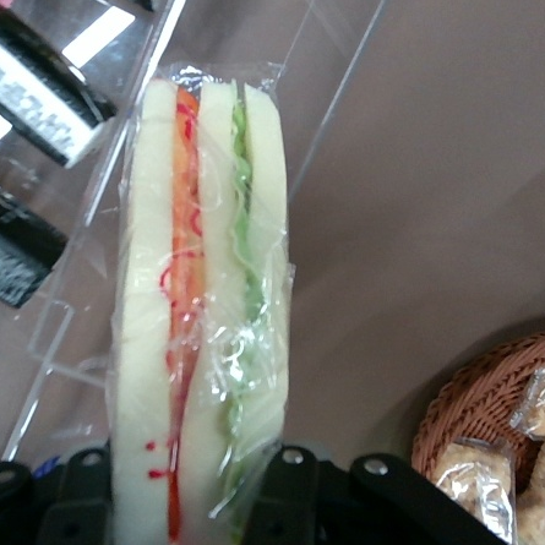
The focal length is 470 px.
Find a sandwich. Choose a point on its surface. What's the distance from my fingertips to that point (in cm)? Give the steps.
Where the fingertips would meet: pixel (202, 415), depth ≈ 15.5 cm
Sandwich: pixel (203, 288), depth ≈ 12.1 cm
Ahead = object depth - fingertip depth = 12.1 - 15.5 = -3.4 cm
Right of the fingertips ≈ 0.3 cm
Down from the fingertips ≈ -4.4 cm
Distance = sqrt(ahead^2 + right^2 + down^2) = sqrt((-3.4)^2 + 0.3^2 + (-4.4)^2) = 5.6 cm
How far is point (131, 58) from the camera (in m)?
0.312
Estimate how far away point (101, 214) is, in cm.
33.8
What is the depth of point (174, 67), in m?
0.317
